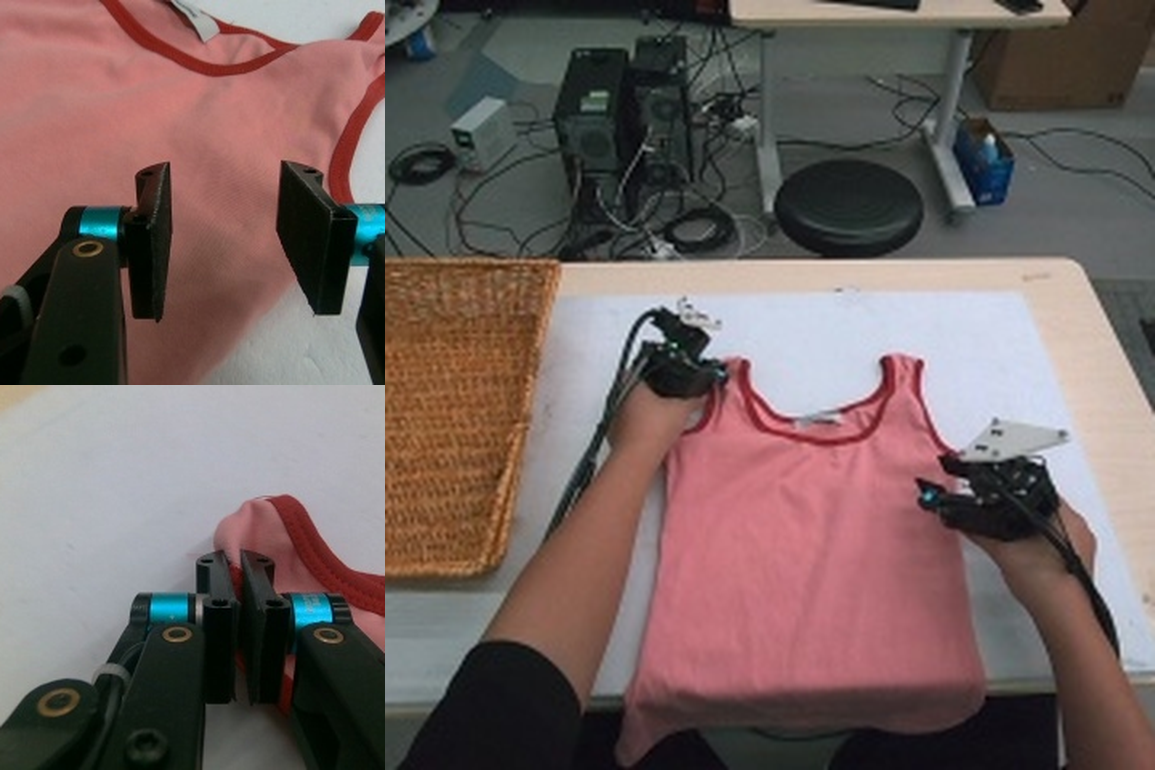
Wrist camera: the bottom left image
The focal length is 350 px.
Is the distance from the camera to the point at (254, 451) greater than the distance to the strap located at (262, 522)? Yep
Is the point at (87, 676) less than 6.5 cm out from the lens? Nope
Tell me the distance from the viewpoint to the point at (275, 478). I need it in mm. 139 mm
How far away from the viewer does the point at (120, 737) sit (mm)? 48 mm
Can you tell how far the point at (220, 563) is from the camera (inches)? 3.9 in
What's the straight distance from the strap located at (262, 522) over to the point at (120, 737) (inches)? 3.2 in
